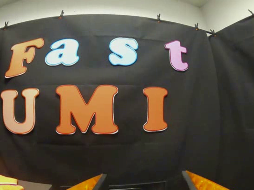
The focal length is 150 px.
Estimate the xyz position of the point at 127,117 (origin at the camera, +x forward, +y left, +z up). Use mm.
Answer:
(998, -2, -173)

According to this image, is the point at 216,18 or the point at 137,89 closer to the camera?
the point at 137,89

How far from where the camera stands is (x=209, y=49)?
140.2 centimetres

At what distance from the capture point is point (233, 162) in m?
0.976

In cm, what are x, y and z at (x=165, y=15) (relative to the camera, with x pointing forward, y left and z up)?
(149.5, -39.5, 107.4)

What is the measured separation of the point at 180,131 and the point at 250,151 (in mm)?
676

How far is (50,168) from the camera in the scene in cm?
80.2

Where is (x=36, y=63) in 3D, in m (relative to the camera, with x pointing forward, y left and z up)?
(0.981, 0.677, 0.291)

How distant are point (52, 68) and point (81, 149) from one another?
67.5 centimetres

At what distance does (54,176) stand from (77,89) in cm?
68.7

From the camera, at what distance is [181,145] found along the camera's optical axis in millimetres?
1032

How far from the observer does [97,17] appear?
120.4 centimetres

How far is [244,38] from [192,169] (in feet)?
4.871

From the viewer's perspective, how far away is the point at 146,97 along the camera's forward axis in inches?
42.10

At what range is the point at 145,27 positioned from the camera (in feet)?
4.194

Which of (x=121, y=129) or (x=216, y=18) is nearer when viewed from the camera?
(x=121, y=129)

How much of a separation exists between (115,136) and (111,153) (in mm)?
132

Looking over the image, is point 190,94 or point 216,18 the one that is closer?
point 190,94

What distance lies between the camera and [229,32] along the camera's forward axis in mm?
1228

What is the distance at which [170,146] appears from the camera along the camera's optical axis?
3.308 ft

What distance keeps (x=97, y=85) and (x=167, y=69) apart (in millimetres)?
567
